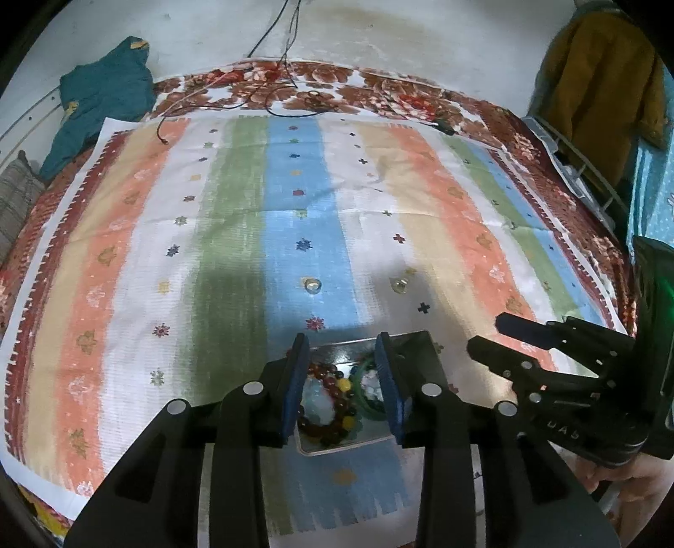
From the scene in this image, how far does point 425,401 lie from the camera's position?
69mm

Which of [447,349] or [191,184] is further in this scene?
[191,184]

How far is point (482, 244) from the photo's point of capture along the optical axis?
0.430m

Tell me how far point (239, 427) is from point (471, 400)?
0.290 meters

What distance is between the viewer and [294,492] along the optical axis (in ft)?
0.579

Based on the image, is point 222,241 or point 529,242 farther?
point 529,242

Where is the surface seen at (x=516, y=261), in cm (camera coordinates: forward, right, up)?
(42.8, 34.7, 3.2)

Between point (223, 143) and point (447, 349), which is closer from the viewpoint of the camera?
point (447, 349)

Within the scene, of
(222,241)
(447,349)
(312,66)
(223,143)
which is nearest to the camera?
(447,349)

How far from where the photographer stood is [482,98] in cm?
85.7

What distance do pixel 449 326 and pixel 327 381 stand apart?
17.6cm

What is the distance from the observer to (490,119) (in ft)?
2.665

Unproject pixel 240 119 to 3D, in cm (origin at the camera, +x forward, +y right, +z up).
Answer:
(52.4, -25.2, 39.6)

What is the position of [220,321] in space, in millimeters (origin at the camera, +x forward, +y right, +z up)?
(267, -137, -48)

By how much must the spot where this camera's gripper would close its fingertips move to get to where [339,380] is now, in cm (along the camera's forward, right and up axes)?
(12.0, -0.2, -6.9)

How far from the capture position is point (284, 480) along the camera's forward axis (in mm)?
183

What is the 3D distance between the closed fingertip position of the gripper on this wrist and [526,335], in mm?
145

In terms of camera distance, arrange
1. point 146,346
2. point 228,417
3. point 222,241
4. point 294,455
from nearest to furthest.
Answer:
point 228,417 < point 294,455 < point 146,346 < point 222,241

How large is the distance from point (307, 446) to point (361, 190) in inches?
15.43

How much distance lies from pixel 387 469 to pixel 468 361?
0.552ft

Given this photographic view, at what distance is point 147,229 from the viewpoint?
0.311 metres

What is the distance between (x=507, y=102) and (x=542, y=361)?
4.086ft

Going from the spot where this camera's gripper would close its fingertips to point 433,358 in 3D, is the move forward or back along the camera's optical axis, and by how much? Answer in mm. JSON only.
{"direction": "forward", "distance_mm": 105}

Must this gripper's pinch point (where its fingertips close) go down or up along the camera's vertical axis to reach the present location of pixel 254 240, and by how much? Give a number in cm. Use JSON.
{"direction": "up", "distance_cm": 8.6}

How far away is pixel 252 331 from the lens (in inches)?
10.66

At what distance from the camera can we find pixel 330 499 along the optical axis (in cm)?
17.5

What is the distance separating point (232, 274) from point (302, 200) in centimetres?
17.0
